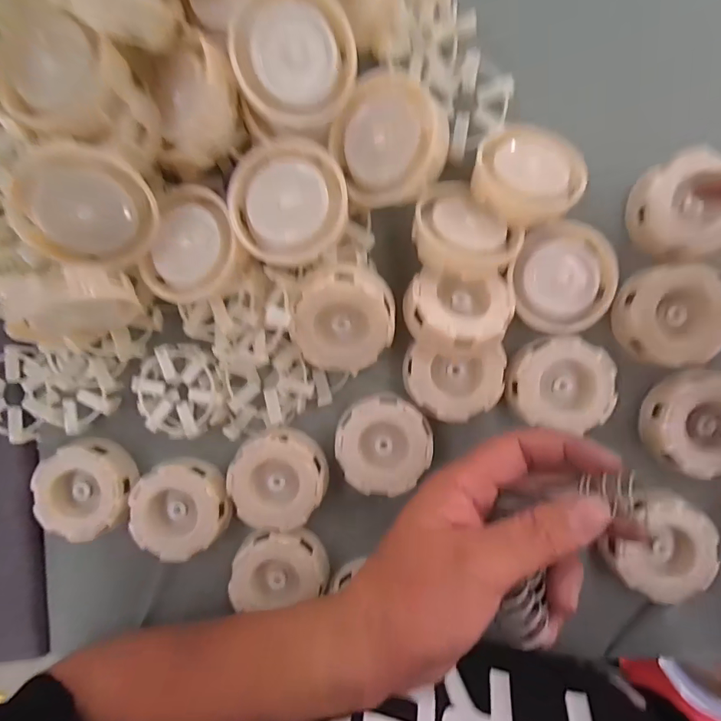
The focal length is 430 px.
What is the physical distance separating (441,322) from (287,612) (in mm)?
181

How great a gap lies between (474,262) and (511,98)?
0.107 m

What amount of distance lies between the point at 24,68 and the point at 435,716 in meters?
0.376

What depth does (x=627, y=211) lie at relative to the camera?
0.905ft

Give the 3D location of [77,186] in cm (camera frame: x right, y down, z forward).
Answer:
(-13.5, -8.3, 20.5)

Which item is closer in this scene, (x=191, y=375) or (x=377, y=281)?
(x=377, y=281)

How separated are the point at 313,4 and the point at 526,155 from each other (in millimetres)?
138

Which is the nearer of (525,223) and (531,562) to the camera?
(531,562)

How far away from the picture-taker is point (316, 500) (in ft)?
0.898

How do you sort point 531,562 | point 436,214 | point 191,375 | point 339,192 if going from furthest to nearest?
point 191,375 → point 436,214 → point 339,192 → point 531,562

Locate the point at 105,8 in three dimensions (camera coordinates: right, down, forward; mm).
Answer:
(-112, -155, 190)

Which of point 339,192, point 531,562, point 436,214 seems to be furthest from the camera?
point 436,214

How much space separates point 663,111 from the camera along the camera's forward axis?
321mm

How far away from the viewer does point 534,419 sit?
26.7 cm

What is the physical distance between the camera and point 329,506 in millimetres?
290

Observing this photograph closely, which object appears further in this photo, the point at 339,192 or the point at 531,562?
the point at 339,192

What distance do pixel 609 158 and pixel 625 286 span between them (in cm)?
13.5

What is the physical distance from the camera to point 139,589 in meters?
0.295

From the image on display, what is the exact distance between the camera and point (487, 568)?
0.574 feet

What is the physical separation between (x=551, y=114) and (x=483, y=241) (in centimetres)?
18.5

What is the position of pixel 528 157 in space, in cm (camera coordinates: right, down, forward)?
(9.8, -11.8, 25.0)

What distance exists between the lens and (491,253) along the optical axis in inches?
10.03

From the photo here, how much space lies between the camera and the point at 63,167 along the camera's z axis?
7.85 inches
